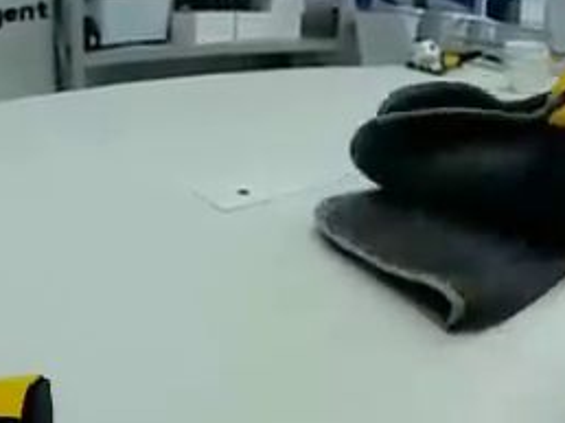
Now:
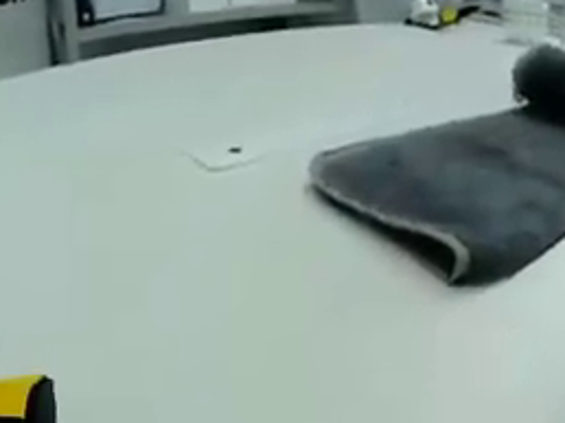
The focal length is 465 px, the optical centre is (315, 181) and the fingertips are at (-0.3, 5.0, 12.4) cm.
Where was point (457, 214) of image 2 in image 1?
[454, 264]
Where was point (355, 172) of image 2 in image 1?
[359, 219]
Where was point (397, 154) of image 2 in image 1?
[398, 202]
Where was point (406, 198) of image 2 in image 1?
[406, 247]
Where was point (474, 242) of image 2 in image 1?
[469, 291]
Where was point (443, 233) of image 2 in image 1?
[440, 283]
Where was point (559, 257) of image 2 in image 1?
[551, 305]
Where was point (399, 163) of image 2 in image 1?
[400, 211]
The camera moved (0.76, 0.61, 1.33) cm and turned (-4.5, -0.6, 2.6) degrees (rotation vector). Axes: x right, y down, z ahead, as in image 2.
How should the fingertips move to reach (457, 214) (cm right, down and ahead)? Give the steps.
In image 1: (454, 264)
Lens distortion: small
With the camera's turn undone = (454, 264) rotated by (4.5, 0.6, -2.6) degrees = (461, 221)
Parallax in y = 221 - 214 = 7 px, too small to triangulate
Depth by eye: about 26.4 cm
Right of the camera: about 8.4 cm
Down from the camera: about 1.9 cm
From the fingertips = (right, down, depth) - fingertips = (8.4, 1.9, 26.4) - (-0.3, 5.0, 12.4) = (8.7, -3.1, 14.0) cm
Is that point where the fingertips would close? no
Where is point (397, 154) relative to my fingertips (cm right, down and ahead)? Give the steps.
In image 1: (398, 202)
Lens distortion: small
With the camera's turn undone = (398, 202) rotated by (4.5, 0.6, -2.6) degrees = (403, 162)
Parallax in y = 162 - 154 = 8 px, too small to triangulate
Depth by eye: about 35.1 cm
Right of the camera = (x - centre x) * depth / focal length = (397 - 315) * 35.1 / 465 = 6.2 cm
Down from the camera = (y - centre y) * depth / focal length = (154 - 181) * 35.1 / 465 = -2.0 cm
From the fingertips = (right, down, depth) - fingertips = (6.2, -2.0, 35.1) - (-0.3, 5.0, 12.4) = (6.5, -7.0, 22.7) cm
Is that point where the fingertips would close? no
